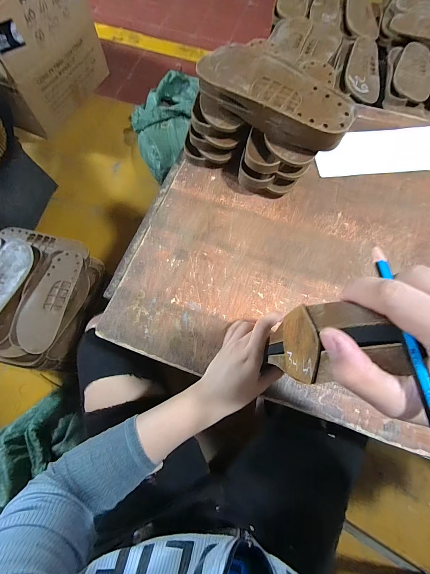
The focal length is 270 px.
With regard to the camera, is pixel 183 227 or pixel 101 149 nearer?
pixel 183 227

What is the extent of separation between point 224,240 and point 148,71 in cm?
149.7

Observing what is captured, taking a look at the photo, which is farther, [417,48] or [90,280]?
[417,48]

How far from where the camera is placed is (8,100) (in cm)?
104.5

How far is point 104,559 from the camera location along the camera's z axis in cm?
23.4

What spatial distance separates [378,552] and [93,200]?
1514 millimetres

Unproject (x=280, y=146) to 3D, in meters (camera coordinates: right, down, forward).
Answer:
(0.101, -0.219, 0.422)

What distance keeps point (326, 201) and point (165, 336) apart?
0.357 meters

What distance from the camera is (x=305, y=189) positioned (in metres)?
0.484

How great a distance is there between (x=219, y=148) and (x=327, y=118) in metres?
0.174

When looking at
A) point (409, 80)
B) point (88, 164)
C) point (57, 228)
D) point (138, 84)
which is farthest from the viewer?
point (138, 84)

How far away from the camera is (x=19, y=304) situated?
0.610 metres

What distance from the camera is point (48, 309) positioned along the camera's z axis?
60.5 cm

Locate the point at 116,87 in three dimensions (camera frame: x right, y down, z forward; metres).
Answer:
(-0.510, -1.030, 1.400)

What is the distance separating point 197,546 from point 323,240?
422 mm

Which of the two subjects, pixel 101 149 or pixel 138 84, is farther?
pixel 138 84

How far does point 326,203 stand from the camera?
1.553 feet

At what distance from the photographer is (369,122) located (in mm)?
545

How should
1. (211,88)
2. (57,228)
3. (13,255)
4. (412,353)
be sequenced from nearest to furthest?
1. (412,353)
2. (211,88)
3. (13,255)
4. (57,228)

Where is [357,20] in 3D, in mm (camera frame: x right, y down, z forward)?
(455, -851, 867)

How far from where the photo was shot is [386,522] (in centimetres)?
79.2

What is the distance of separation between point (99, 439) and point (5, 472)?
1.840 feet

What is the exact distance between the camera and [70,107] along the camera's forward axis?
123.8 cm
